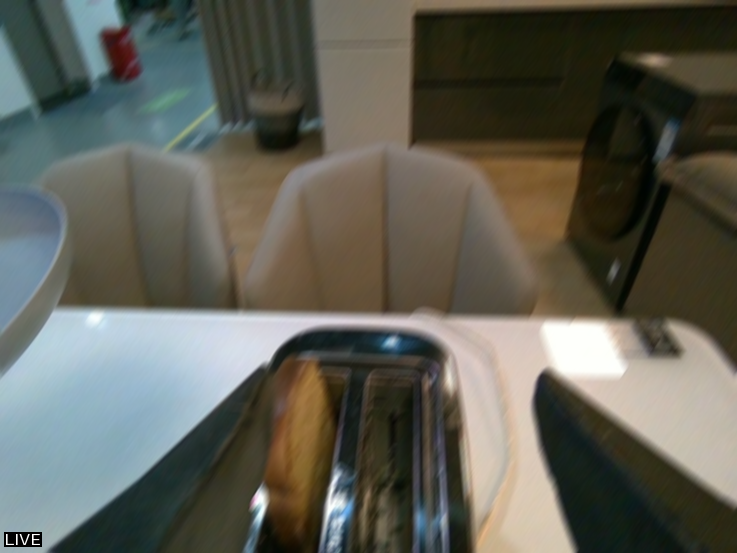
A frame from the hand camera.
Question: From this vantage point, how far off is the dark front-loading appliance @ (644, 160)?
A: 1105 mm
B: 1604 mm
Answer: B

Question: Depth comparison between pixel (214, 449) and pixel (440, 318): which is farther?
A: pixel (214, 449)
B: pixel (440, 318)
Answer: B

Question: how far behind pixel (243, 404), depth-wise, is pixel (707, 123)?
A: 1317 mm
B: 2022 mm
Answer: A

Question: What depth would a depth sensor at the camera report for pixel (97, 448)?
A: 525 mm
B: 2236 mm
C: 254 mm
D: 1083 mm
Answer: A

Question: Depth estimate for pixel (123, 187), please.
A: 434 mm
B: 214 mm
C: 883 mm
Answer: C

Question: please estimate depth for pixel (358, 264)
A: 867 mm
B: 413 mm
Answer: A

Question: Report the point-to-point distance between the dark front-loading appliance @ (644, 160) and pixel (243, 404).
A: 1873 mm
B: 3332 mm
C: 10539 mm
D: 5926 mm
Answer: A

